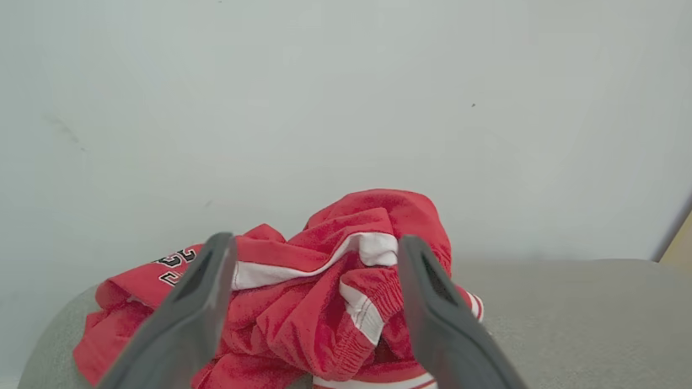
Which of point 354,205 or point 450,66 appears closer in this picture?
point 354,205

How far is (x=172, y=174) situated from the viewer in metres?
0.488

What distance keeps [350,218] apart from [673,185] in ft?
3.629

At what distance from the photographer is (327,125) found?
0.551 meters

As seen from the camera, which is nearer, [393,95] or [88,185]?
[88,185]

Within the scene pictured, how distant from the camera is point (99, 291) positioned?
0.960ft

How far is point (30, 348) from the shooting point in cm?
49.6

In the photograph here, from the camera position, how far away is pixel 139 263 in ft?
1.691

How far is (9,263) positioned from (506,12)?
0.719m

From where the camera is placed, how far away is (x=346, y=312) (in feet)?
0.796

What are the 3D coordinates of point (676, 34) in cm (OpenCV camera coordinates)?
(59.2, -28.8, 76.3)

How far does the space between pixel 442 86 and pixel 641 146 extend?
22.40 inches

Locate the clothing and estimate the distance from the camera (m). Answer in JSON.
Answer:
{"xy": [289, 321], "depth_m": 0.235}

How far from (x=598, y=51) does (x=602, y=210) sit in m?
0.390

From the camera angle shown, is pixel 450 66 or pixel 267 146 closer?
pixel 267 146

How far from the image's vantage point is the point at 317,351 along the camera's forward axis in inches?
9.00

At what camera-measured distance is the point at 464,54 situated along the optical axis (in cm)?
59.7

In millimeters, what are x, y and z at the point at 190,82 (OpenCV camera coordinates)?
(-176, -125, 455)
